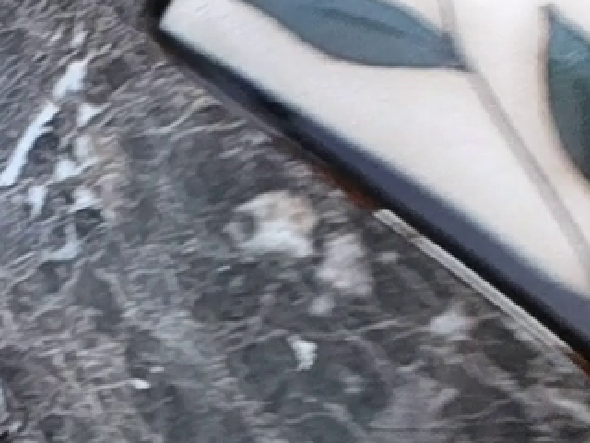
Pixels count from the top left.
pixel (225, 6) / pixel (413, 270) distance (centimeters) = 5
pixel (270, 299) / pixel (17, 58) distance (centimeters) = 10
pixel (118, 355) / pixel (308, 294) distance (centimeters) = 4
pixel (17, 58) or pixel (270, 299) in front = pixel (270, 299)
